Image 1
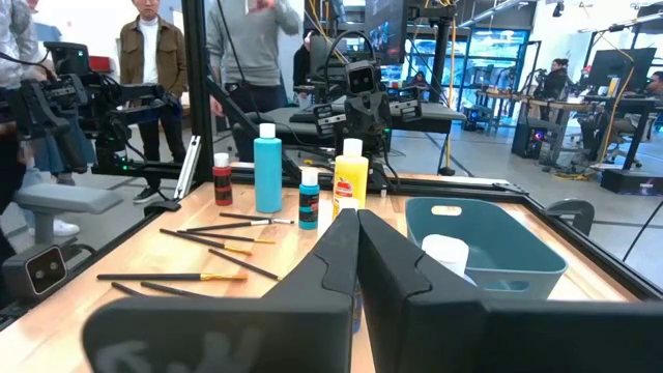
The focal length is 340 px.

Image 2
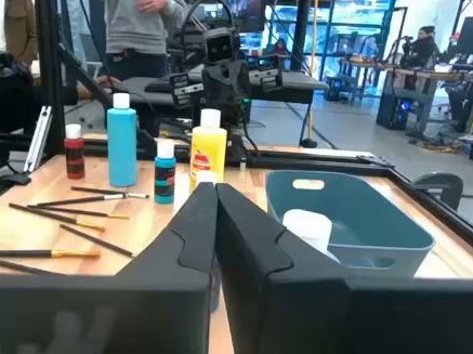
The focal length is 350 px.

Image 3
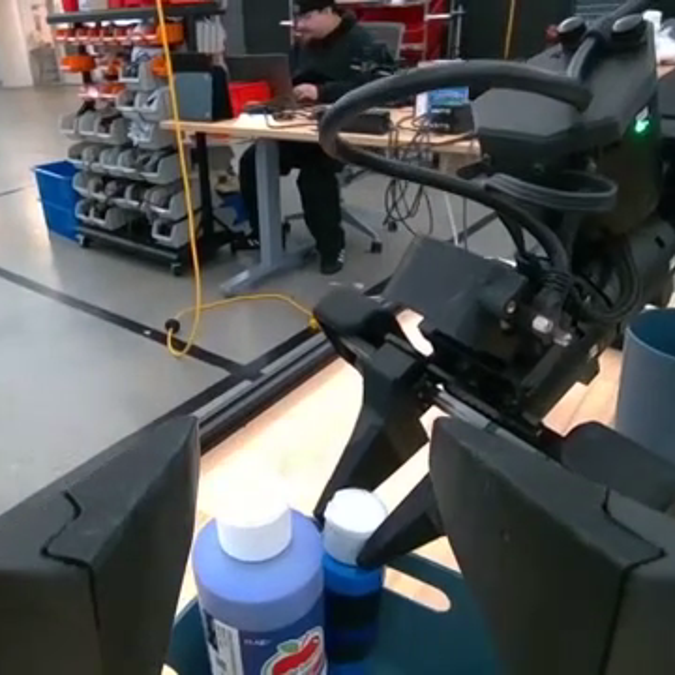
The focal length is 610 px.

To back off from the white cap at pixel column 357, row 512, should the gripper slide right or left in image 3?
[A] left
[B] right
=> A
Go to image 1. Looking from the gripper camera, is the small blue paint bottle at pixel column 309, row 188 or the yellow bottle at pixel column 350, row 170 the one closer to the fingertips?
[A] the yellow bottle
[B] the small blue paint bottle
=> A
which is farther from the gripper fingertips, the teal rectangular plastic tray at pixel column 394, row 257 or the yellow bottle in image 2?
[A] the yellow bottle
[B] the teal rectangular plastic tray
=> A
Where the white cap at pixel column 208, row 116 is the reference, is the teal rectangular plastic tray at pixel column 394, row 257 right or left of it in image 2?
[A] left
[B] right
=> B
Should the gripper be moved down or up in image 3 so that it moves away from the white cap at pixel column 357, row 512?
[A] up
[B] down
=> A
